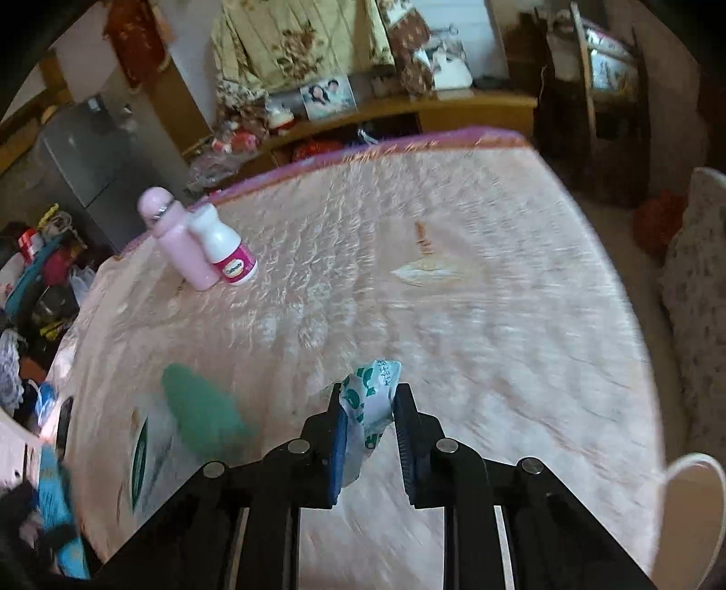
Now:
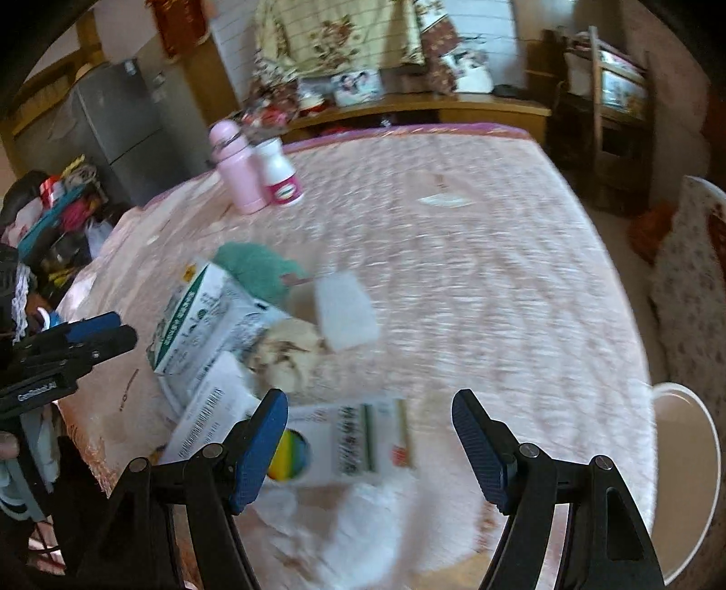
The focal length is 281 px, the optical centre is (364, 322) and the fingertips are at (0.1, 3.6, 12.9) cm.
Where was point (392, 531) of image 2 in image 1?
out of view
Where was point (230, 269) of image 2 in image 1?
[174, 411]
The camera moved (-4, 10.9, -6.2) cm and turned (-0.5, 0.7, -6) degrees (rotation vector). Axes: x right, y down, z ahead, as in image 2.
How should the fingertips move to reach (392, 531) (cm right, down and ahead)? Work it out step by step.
Match in image 1: out of view, so can't triangulate
Depth ≈ 11.7 cm
Right of the camera ≈ 1.5 cm
Down from the camera ≈ 11.0 cm
Offset = (right, down, depth) − fingertips = (1.5, 11.0, 11.7) − (0.1, 3.6, 12.9) = (1.4, 7.4, -1.2) cm
Between the fingers? no
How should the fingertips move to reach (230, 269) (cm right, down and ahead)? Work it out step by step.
Match in image 1: (174, 411)
Lens distortion: too large to triangulate
Depth ≈ 24.3 cm
Right of the camera ≈ -12.9 cm
Down from the camera ≈ -5.1 cm
Offset = (right, down, depth) − fingertips = (-12.9, -5.1, 24.3) − (0.1, 3.6, 12.9) = (-13.0, -8.7, 11.4) cm
Between the fingers? no
